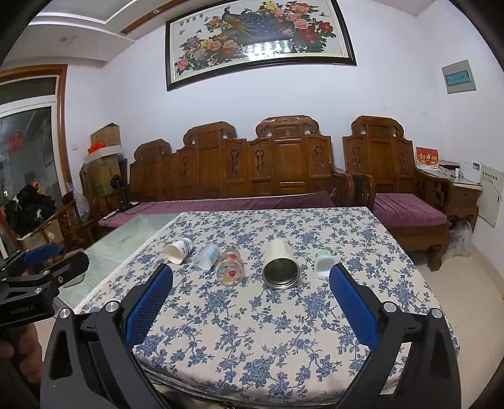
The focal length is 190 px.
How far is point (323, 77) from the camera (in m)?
1.26
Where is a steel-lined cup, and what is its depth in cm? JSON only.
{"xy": [280, 267], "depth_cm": 46.8}
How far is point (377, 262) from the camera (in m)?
0.46
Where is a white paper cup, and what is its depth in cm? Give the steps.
Position in the image: (177, 250)
Edges: (171, 243), (187, 255)
Apparent span = √((187 − 171)² + (255 − 243)²) = 20 px
Actual span ≈ 6.3 cm
Distance = focal length × actual span / apparent span = 190 × 6.3 / 20 = 59.9 cm
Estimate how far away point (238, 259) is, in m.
0.51
